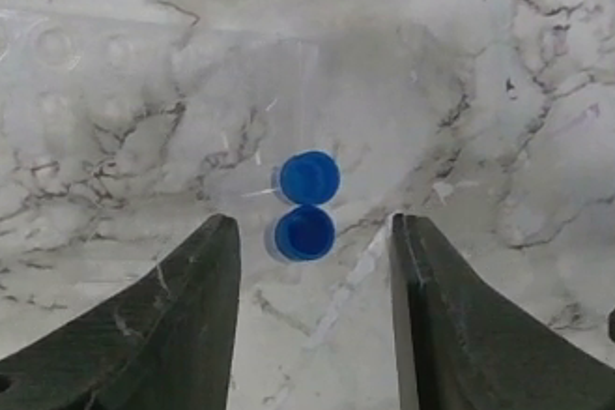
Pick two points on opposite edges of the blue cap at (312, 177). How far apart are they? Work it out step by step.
Actual size ≈ 1.4 cm
Endpoints: (279, 177), (339, 177)
Size in pixels = 339 − 279 = 60 px
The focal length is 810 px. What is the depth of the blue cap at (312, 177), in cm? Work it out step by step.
Distance from the camera = focal length × actual size / size in pixels = 810 × 1.4 / 60 = 18.9 cm
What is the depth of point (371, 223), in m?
0.292
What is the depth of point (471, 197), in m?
0.304
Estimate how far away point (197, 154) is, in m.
0.269
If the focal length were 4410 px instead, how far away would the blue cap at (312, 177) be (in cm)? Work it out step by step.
Distance from the camera = focal length × actual size / size in pixels = 4410 × 1.4 / 60 = 102.9 cm
